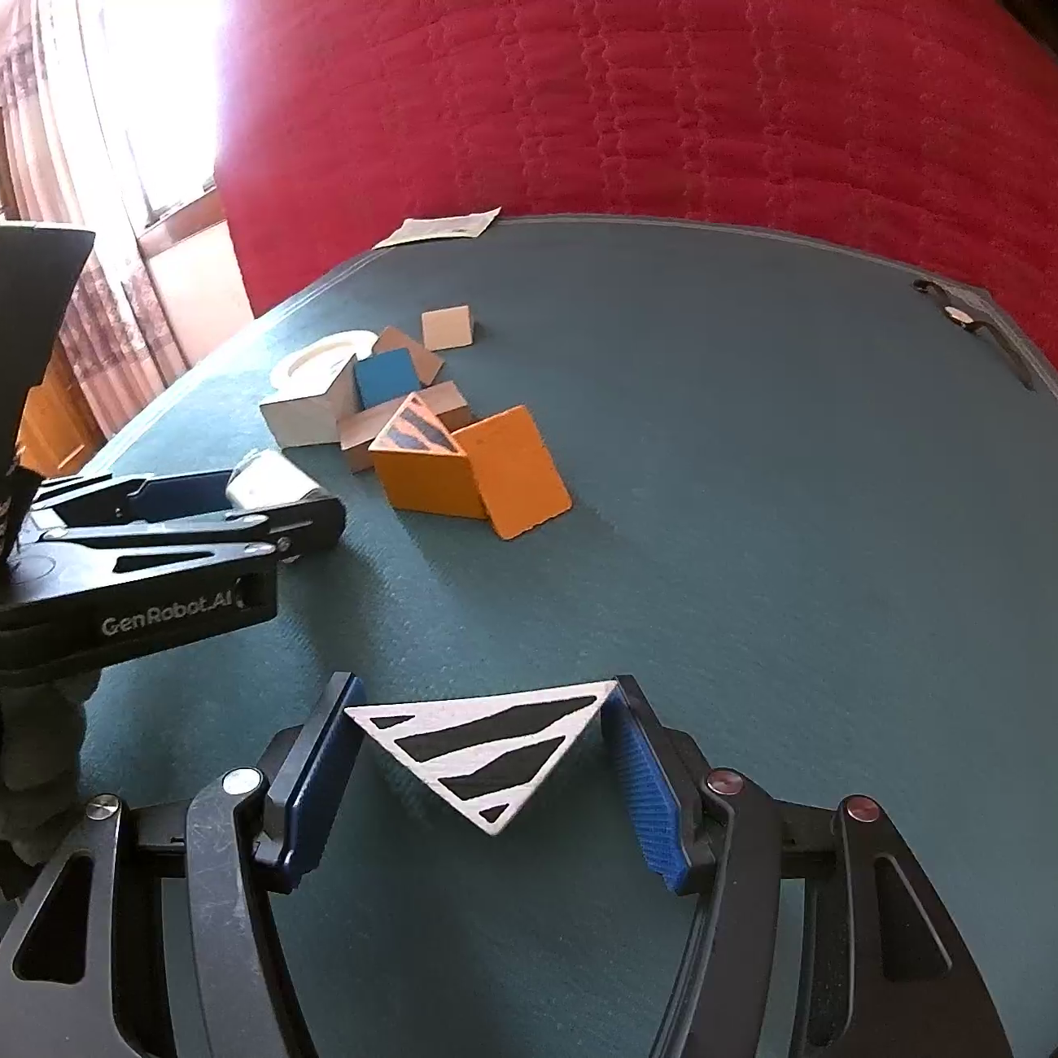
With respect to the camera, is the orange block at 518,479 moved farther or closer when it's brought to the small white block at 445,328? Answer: farther
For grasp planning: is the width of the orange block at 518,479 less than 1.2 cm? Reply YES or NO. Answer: NO
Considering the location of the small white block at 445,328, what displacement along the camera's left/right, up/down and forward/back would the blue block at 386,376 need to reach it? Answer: 2.6 cm right, 4.9 cm up and 4.9 cm forward
